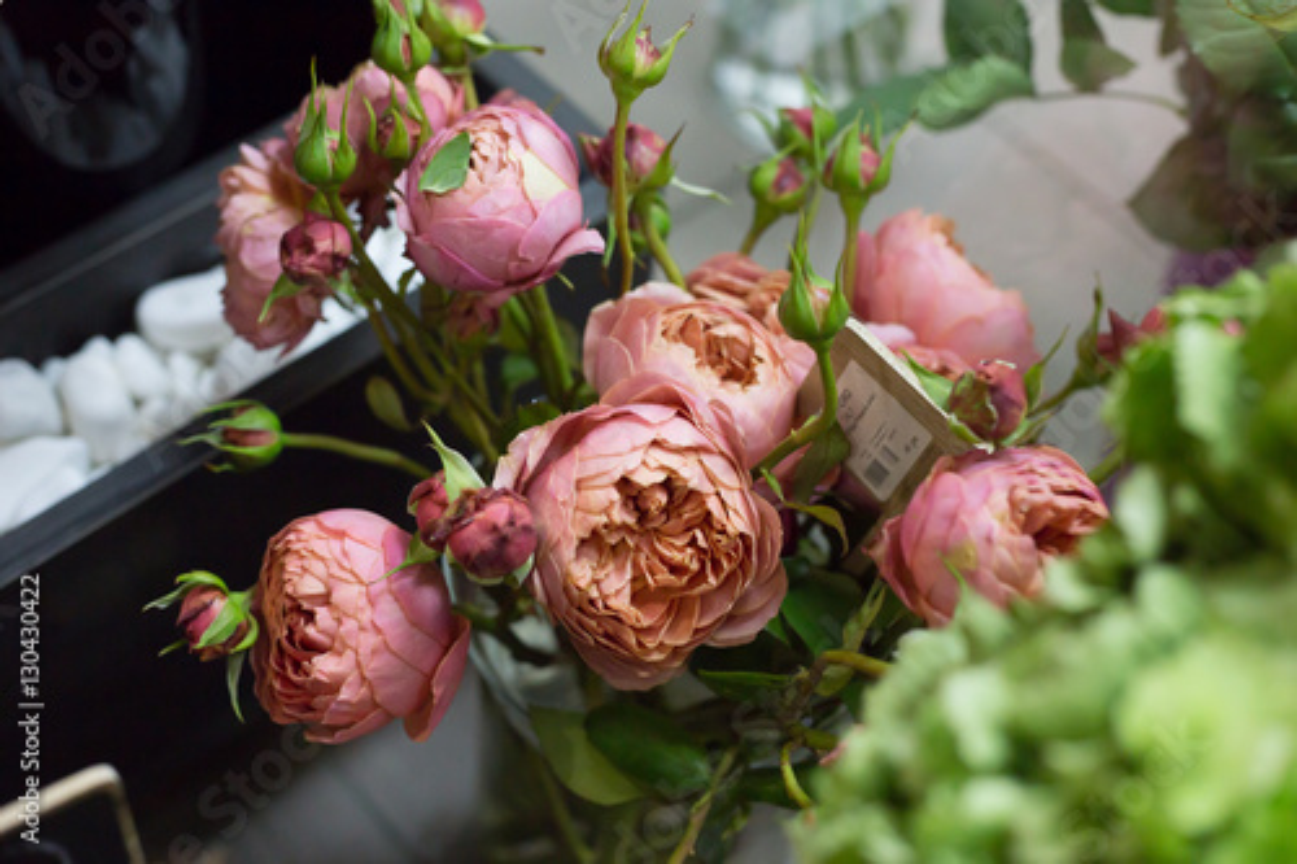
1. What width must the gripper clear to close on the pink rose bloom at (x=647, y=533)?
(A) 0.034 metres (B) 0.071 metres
(B)
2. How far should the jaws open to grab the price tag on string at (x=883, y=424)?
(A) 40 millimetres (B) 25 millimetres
(A)
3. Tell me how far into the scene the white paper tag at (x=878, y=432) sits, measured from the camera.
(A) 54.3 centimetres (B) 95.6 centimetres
(A)
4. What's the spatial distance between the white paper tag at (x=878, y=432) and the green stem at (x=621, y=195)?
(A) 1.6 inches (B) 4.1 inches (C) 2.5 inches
(B)
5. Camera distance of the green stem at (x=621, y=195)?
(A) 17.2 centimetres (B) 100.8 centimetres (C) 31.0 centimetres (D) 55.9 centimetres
(D)
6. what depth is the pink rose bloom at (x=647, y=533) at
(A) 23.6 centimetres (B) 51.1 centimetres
(B)
